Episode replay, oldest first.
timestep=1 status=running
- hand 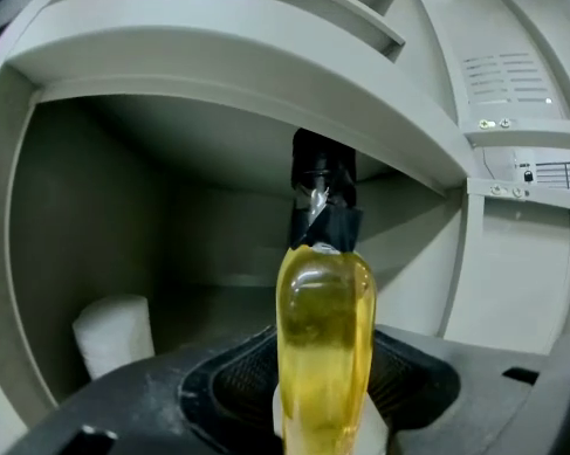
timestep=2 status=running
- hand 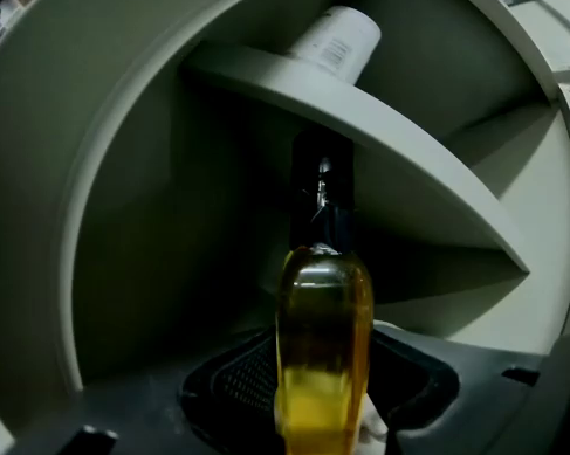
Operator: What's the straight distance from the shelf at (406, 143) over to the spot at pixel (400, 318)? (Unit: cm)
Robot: 25.9cm
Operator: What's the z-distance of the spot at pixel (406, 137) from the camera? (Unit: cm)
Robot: It's 6.3cm away.
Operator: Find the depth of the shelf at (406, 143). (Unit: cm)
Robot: About 6.3cm.
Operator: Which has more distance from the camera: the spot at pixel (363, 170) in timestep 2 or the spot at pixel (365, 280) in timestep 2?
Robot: The spot at pixel (363, 170) in timestep 2 lies farther out.
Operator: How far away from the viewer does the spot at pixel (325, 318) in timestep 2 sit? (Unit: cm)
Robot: Maybe 6.4cm.
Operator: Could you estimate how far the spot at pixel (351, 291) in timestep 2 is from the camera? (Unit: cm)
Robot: Roughly 6.6cm.
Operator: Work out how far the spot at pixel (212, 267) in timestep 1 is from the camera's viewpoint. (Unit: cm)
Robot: I'd say 41.8cm.
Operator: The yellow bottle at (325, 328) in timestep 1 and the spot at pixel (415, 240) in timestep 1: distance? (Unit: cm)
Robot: Straight line: 12.6cm.
